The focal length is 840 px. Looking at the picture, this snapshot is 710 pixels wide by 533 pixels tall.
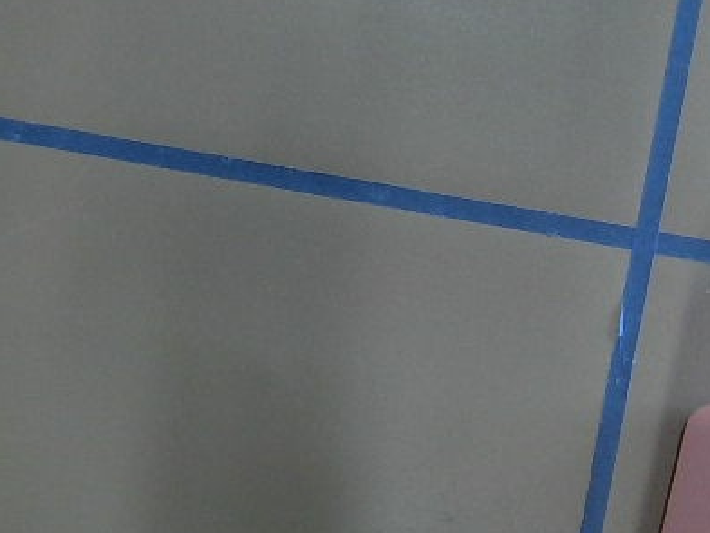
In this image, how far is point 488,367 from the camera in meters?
0.38

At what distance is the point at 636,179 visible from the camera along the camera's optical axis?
0.38 metres

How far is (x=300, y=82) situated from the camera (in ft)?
1.26

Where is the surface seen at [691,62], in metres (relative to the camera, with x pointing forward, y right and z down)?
(0.376, 0.152, -0.092)

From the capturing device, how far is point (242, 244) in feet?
1.26

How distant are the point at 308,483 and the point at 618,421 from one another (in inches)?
5.67

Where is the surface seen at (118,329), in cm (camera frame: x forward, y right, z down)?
(38.7, -10.9, 2.9)

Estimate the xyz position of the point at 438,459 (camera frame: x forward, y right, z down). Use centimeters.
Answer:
(37.8, 3.8, 8.8)

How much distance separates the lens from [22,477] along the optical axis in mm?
388

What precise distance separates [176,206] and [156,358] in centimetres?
7.0

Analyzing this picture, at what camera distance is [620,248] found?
14.79 inches

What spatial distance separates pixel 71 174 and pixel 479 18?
7.88 inches

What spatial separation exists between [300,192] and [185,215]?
0.05 meters

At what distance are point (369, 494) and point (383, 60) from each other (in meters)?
0.20

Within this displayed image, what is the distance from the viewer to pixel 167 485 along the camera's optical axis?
38.4 centimetres

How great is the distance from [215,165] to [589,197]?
0.17m

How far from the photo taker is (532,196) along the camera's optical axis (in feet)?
1.24

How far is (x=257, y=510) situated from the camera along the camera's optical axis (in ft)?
1.25
